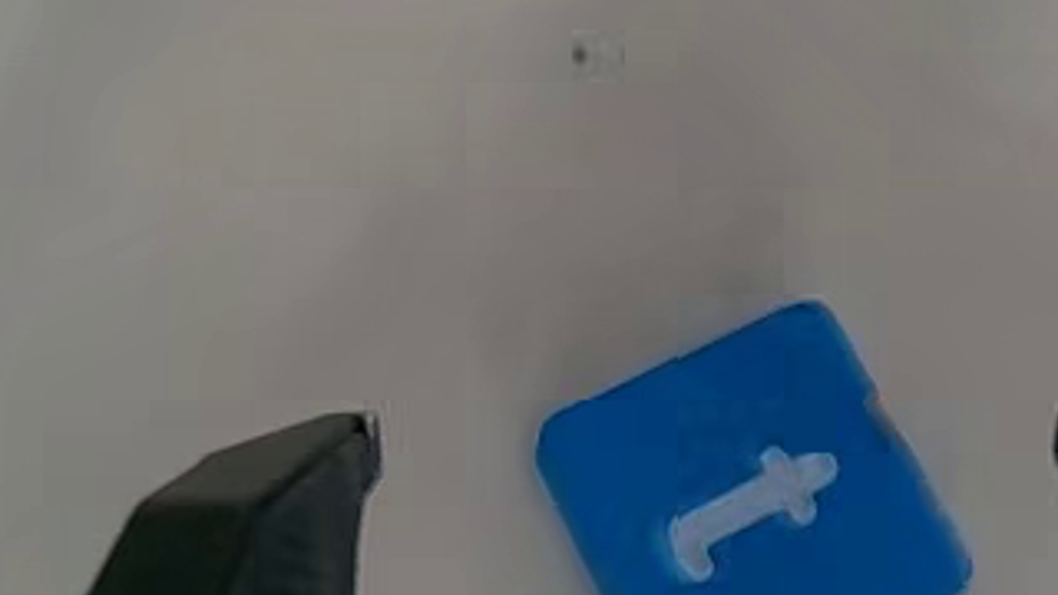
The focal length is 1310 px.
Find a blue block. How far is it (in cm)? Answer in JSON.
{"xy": [755, 520], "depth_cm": 11.9}
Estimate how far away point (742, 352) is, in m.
0.125
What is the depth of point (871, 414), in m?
0.123
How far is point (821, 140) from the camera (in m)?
0.147
